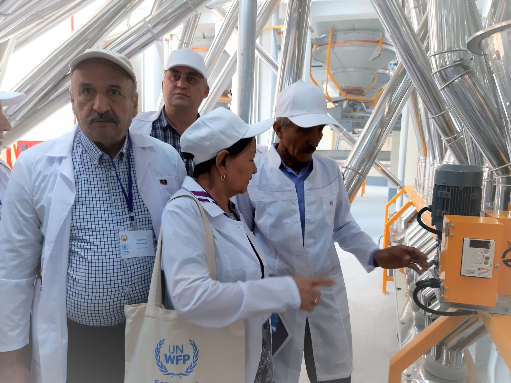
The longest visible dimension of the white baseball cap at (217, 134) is 0.3 meters.
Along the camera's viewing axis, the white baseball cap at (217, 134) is 1.9 meters out.
